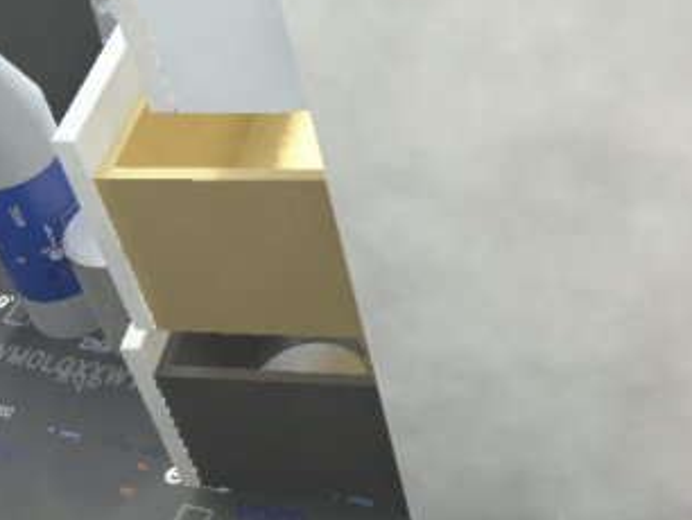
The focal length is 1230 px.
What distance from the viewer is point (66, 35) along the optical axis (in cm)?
110.1

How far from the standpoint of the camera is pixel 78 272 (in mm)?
846

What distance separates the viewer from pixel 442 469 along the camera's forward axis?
2.274 feet

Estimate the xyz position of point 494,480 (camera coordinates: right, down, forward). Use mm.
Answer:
(84, 125, 691)

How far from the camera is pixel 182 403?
73.6cm

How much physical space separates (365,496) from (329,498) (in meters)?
0.032

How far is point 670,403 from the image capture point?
0.611 m

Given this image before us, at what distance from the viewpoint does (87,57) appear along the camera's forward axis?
1.143 meters

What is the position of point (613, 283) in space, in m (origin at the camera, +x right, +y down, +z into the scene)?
(0.123, 0.011, 0.559)

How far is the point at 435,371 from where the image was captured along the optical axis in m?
0.632

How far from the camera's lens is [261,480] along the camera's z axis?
779 mm

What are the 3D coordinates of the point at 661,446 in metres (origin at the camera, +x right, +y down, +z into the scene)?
(0.165, 0.098, 0.637)

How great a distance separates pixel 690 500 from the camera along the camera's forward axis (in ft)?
2.184
